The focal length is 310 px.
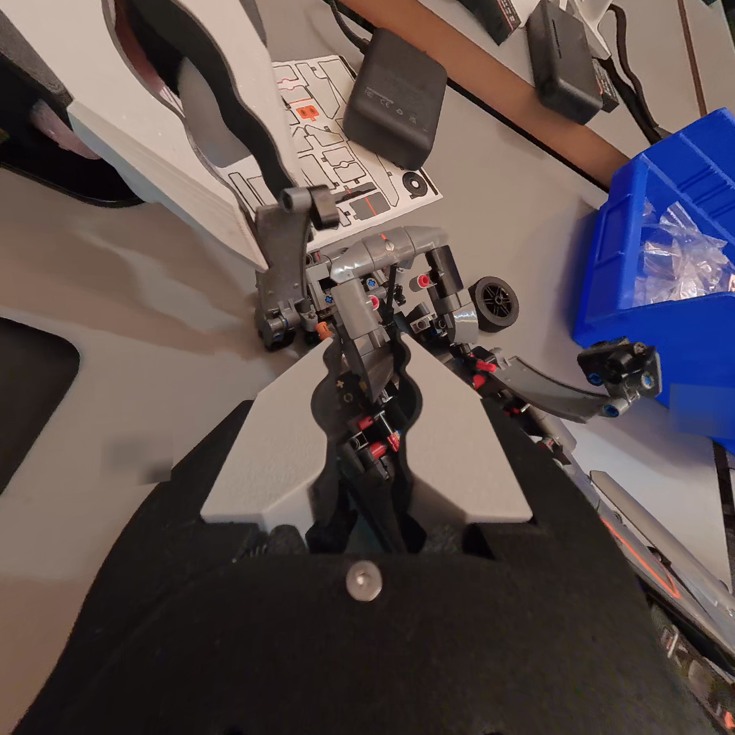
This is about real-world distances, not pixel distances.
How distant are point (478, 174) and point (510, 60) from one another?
116 mm

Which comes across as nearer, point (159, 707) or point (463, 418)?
point (159, 707)

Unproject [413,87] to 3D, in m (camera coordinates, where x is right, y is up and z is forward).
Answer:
(0.036, 0.219, 0.242)

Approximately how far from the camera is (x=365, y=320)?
137 millimetres

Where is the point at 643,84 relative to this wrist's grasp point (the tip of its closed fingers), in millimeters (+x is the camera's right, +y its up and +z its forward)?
(357, 351, 247)

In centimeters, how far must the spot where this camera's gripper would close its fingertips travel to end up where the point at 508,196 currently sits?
24.7

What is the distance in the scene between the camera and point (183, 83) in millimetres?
122

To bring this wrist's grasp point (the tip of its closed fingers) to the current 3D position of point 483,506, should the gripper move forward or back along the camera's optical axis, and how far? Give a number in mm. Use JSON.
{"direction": "back", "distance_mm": 88}

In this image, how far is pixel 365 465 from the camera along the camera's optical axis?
14.5 cm

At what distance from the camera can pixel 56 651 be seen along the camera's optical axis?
4.84 inches

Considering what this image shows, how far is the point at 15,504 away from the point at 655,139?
0.626 metres

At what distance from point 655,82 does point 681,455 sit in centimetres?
49.5

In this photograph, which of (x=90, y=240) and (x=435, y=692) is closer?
(x=435, y=692)

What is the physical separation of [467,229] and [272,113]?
19.6cm

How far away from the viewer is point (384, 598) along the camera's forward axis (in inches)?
1.89

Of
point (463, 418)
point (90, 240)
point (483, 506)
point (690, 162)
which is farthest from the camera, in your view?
point (690, 162)

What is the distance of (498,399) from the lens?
0.547 feet

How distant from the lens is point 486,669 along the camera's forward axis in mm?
41

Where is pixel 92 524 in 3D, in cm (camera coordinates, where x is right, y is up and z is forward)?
(-12.2, -6.9, 13.6)

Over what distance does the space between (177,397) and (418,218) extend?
21.5cm

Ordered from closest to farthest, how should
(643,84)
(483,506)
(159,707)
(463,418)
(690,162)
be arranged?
(159,707), (483,506), (463,418), (690,162), (643,84)

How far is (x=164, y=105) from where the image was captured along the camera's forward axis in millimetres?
94

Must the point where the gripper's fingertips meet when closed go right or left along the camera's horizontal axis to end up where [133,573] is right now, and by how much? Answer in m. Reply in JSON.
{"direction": "left", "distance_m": 0.041}

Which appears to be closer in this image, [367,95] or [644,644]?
[644,644]

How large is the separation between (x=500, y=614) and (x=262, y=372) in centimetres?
15.8

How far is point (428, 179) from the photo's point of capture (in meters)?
0.265

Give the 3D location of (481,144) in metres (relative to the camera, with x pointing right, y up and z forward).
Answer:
(0.112, 0.220, 0.303)
